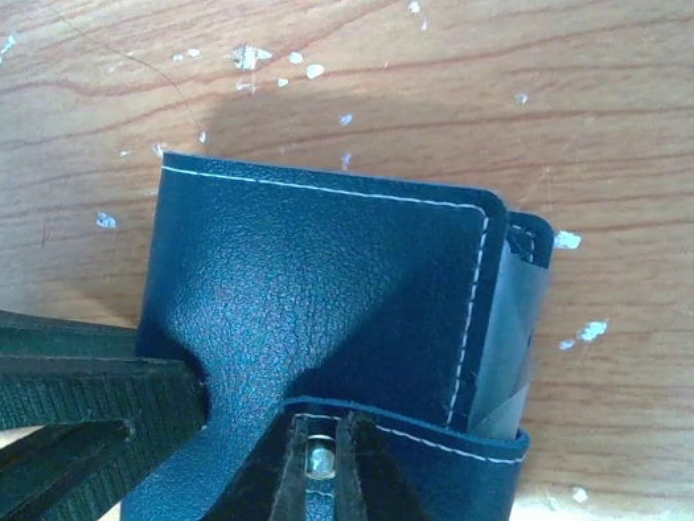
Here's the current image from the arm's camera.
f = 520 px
farther one between the spot at (380,470) and the card holder at (306,280) ... the card holder at (306,280)
the spot at (402,120) depth value ... 10.8 cm
the spot at (225,172) depth value ... 10.1 cm
